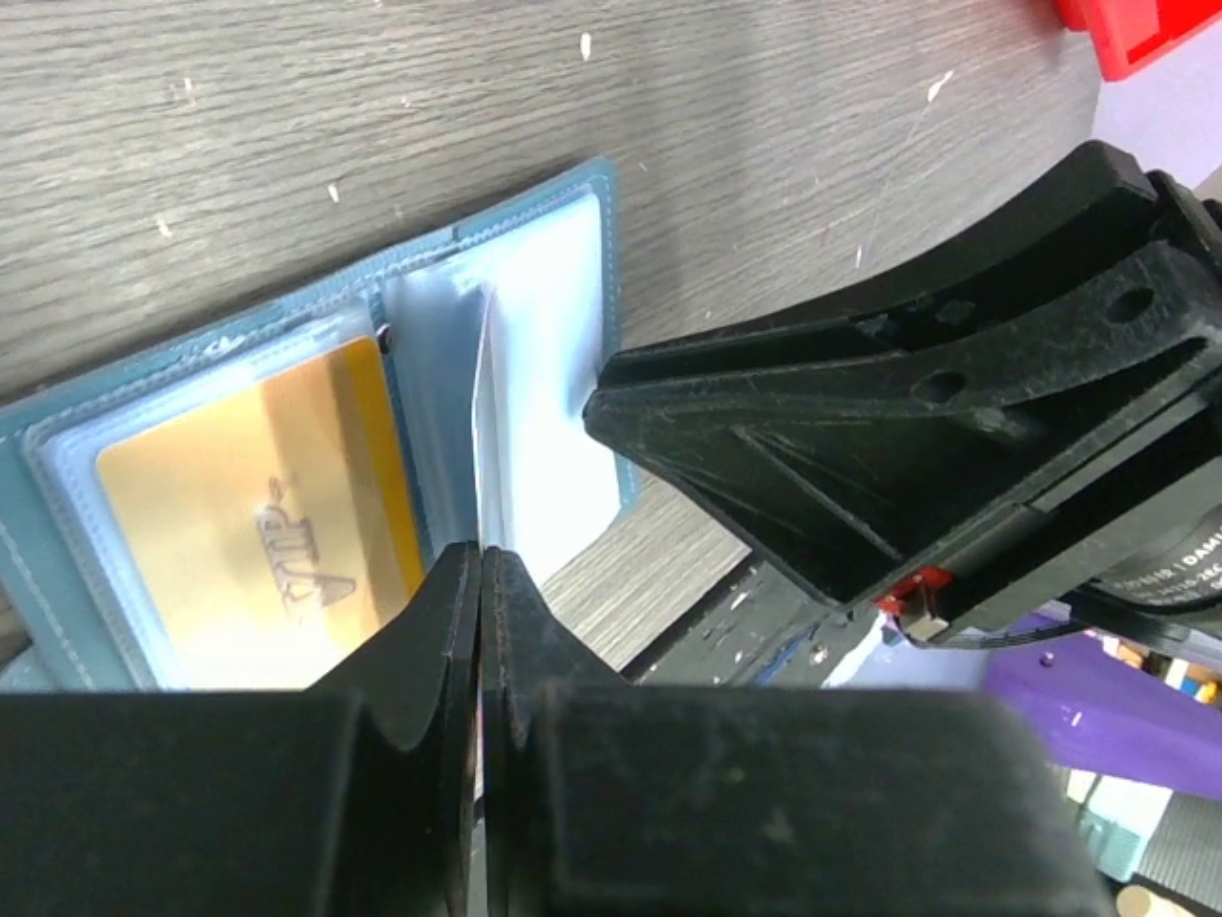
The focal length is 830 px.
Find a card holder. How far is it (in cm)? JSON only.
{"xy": [487, 297], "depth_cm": 17.6}
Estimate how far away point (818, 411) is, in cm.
17.4
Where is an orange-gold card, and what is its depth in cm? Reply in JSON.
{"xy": [256, 491], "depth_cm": 15.6}
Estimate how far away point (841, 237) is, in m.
0.318
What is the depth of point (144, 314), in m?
0.139
